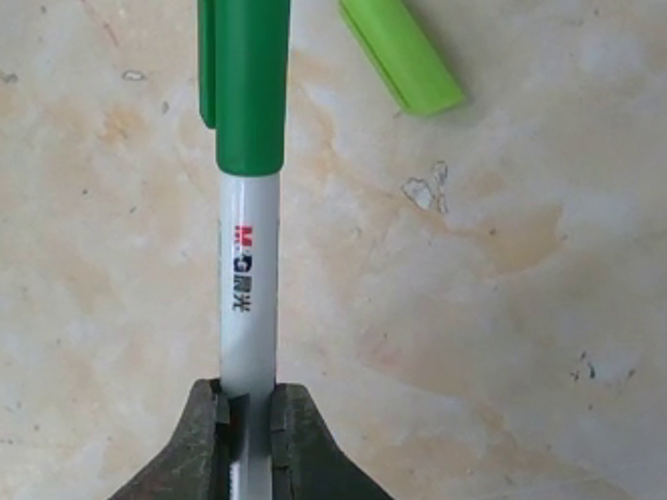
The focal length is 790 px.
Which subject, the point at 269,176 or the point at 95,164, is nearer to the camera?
the point at 269,176

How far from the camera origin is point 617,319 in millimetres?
187

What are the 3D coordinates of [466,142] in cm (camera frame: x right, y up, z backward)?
(3.1, 2.6, -19.2)

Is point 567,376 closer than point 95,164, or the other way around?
point 567,376

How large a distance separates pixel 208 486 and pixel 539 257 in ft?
0.395

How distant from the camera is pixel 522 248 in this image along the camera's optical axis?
19.2cm

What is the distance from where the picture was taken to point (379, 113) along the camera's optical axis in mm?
198

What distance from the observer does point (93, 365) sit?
23.5 cm

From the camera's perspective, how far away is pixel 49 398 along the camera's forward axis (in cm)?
24.2

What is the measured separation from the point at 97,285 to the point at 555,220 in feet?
0.426

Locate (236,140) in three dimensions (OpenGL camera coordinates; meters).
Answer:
(-0.015, 0.017, -0.122)

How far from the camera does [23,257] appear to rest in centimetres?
23.8

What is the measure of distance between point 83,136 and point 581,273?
14.0cm

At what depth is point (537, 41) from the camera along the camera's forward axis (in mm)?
185

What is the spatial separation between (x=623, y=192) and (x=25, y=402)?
186 millimetres

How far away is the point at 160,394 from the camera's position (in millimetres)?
229

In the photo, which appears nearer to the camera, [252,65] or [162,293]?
[252,65]
